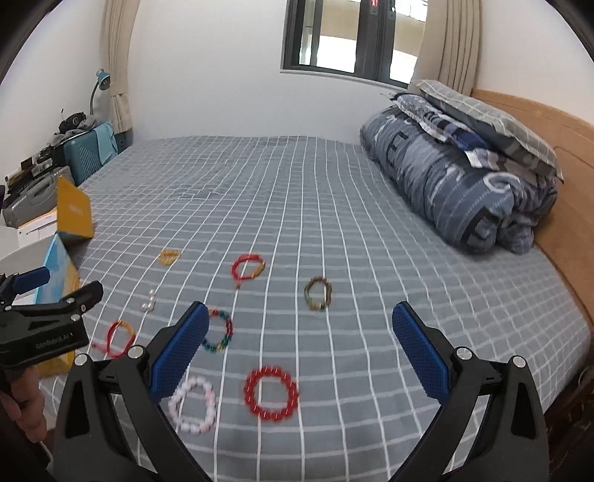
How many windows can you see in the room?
I can see one window, high on the far wall.
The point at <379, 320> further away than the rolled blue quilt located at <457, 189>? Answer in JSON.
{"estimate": false}
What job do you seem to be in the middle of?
I seem to be handling or sorting the bracelets laid out on a bed.
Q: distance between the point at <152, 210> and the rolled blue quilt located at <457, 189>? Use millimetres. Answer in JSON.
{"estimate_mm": 857}
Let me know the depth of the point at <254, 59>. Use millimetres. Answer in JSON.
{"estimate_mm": 883}
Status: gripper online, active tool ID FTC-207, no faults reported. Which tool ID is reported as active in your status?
FTC-207
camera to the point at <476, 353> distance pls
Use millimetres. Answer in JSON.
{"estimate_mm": 268}
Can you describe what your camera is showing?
My gripper's blue-padded jaws are over a bed with a grey checked sheet, where several bracelets are scattered, with folded blue bedding and a pillow near the wooden headboard and assorted boxes and items along the left side.
